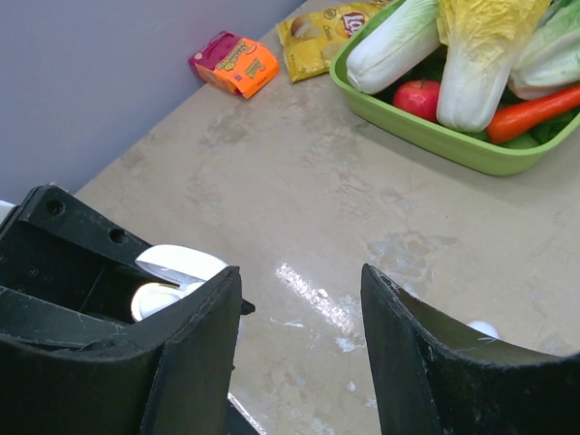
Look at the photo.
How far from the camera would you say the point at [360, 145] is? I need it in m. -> 0.608 meters from the camera.
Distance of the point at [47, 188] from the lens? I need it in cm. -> Close to 19.1 centimeters.
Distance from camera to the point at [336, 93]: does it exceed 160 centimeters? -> no
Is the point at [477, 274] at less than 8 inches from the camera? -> no
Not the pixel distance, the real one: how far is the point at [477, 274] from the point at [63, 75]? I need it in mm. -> Around 694 millimeters.
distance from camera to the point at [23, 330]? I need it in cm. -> Around 17.4 centimeters.
